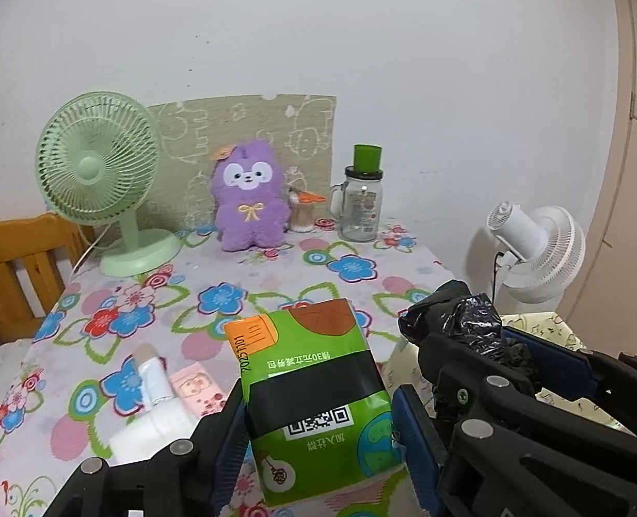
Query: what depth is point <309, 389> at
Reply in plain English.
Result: I'd say 9.8 centimetres.
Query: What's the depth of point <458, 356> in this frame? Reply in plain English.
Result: Looks like 9.8 centimetres.
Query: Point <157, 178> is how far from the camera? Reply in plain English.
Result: That's 60.6 centimetres.
